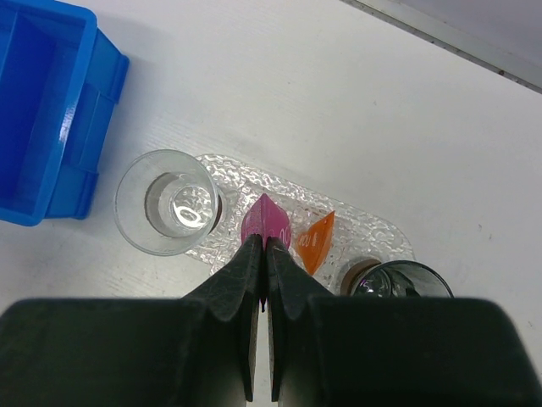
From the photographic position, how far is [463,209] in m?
0.370

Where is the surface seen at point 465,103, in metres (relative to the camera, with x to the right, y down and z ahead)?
(0.222, -0.111, 0.374)

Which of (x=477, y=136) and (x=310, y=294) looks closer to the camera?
(x=310, y=294)

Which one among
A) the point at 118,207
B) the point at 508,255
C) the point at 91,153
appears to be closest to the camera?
the point at 118,207

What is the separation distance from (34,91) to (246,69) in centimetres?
23.2

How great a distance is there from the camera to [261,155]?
37.2 cm

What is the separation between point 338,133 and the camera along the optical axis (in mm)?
373

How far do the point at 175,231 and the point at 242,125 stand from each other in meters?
0.137

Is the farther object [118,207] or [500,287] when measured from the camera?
[500,287]

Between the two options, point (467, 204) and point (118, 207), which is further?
point (467, 204)

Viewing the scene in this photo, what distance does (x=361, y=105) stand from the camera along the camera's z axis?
37.4 cm

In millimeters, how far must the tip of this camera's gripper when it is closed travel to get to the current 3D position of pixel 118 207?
157

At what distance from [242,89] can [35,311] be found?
369 millimetres

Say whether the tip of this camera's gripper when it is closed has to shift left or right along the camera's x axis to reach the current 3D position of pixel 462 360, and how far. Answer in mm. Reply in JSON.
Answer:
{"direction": "right", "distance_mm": 20}

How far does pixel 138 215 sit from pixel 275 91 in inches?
7.95

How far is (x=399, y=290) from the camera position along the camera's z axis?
0.332 metres

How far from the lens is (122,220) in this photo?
25.9cm

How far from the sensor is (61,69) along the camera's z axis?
1.214 ft

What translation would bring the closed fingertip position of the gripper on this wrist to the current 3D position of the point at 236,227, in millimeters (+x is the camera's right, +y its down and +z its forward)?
(-33, 9, 219)

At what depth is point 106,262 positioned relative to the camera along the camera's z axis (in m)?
0.367

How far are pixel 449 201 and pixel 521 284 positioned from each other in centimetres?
12.2

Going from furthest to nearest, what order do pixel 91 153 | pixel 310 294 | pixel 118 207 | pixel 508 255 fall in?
1. pixel 508 255
2. pixel 91 153
3. pixel 118 207
4. pixel 310 294

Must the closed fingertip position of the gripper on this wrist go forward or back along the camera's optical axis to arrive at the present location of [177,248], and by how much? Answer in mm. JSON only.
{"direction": "forward", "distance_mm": 116}

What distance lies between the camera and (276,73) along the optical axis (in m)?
0.375

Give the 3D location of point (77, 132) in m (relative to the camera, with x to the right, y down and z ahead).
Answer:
(-0.177, -0.064, 0.305)

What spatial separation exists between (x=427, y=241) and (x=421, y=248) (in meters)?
0.011

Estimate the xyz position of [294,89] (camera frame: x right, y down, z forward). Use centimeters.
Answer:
(2.8, -12.7, 37.4)
